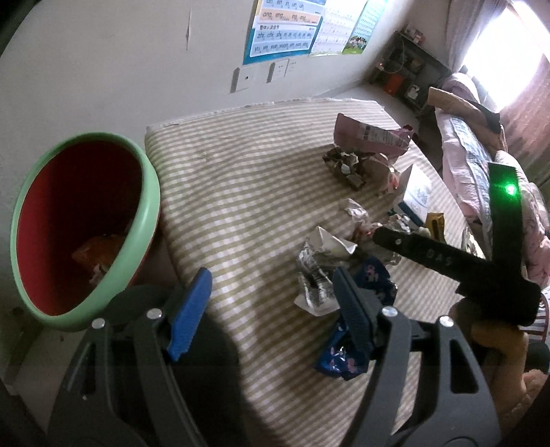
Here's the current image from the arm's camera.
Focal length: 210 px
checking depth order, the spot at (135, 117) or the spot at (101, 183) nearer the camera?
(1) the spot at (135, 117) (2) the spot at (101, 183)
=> 2
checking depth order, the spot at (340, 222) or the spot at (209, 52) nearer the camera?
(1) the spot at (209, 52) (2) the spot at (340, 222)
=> 2
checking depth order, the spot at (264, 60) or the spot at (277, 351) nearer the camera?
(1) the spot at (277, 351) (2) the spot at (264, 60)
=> 1
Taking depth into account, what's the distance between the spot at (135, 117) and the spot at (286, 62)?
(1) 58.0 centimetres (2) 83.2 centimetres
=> 1
